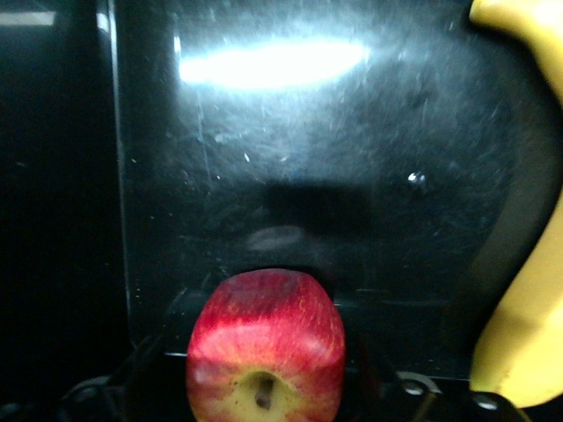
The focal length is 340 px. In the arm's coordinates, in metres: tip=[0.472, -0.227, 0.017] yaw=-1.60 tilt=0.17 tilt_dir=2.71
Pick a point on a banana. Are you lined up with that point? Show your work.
Banana: at (519, 349)
Where the gripper would land: (262, 343)
Offset right in the image ≈ 0.116 m
Offset up in the image ≈ 0.003 m
Image right, in the arm's axes = (cos(yaw), sin(yaw)) = (cos(-1.60), sin(-1.60)) = (-0.029, -1.000)
Image up, in the arm's axes = (-sin(yaw), cos(yaw)) = (1.000, -0.029)
Move = offset right × image right + offset up × image up = 0.116 × (-0.029, -1.000) + 0.003 × (1.000, -0.029) = (0.000, -0.116) m
Target = tip + move = (0.472, -0.227) + (0.000, -0.116) = (0.472, -0.343) m
Distance to move = √(0.000² + (-0.116)²) = 0.116 m
Lined up (within 0.02 m)? 0.116 ≥ 0.02, so no
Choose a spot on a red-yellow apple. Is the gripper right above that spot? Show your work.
Red-yellow apple: at (265, 362)
Where the gripper would land: (262, 343)
Offset right in the image ≈ 0.007 m
Offset up in the image ≈ 0.020 m (as if seen from straight overhead; perspective puts the point's pixel below the landing spot)
Image right, in the arm's axes = (cos(yaw), sin(yaw)) = (cos(-1.60), sin(-1.60)) = (-0.029, -1.000)
Image up, in the arm's axes = (-sin(yaw), cos(yaw)) = (1.000, -0.029)
Move = offset right × image right + offset up × image up = 0.007 × (-0.029, -1.000) + 0.020 × (1.000, -0.029) = (0.020, -0.008) m
Target = tip + move = (0.472, -0.227) + (0.020, -0.008) = (0.492, -0.235) m
Distance to move = √(0.020² + (-0.008)²) = 0.022 m
Lined up (within 0.02 m)? 0.022 ≥ 0.02, so no
